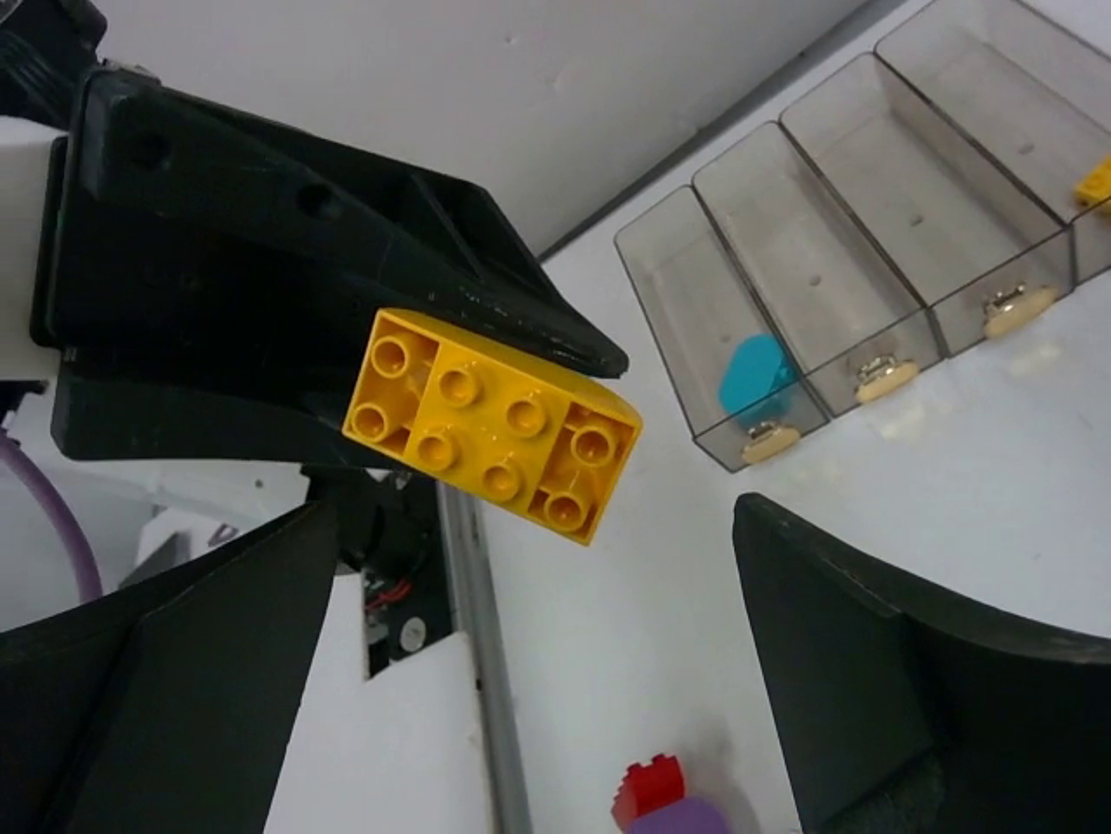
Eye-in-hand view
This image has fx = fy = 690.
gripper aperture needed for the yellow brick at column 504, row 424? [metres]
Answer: My estimate is 0.034 metres.
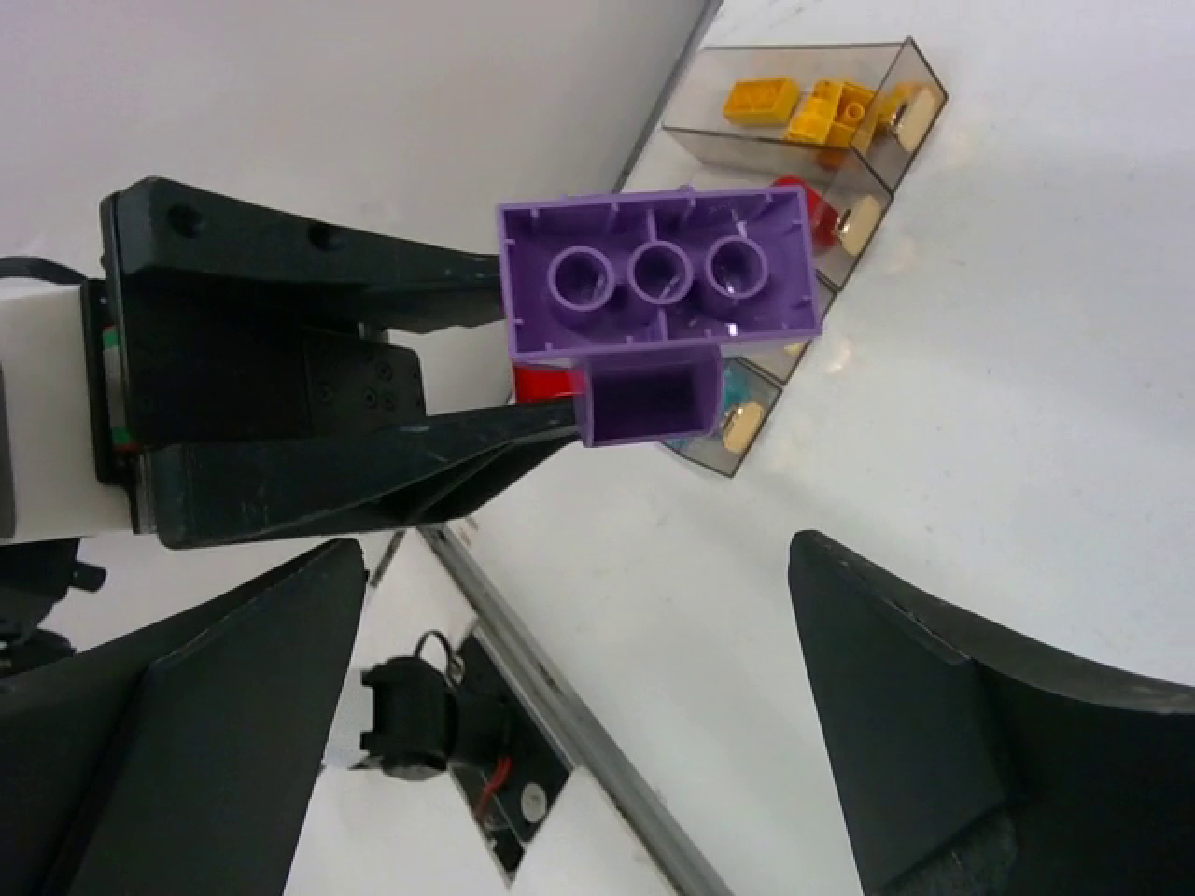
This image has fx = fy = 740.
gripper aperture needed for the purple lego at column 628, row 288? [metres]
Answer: My estimate is 0.062 metres.
